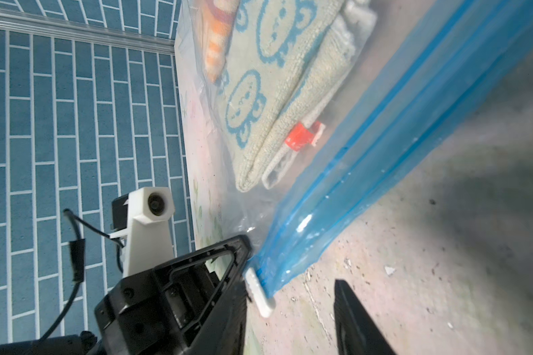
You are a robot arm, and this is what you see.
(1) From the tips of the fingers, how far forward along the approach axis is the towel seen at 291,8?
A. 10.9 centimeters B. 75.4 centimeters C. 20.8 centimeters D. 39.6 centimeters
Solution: A
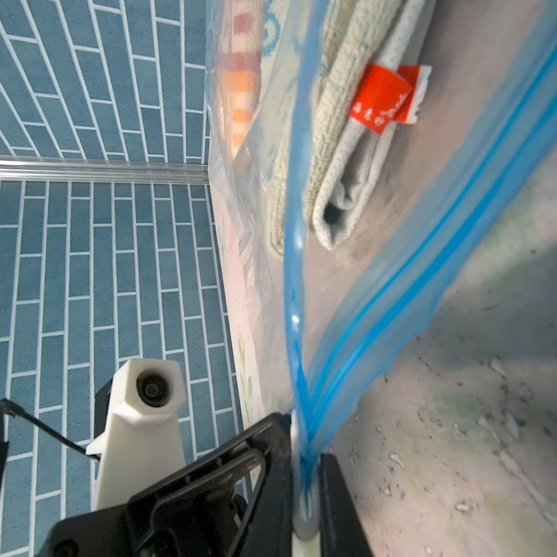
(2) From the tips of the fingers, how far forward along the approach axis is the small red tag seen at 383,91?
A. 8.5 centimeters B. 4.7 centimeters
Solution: B
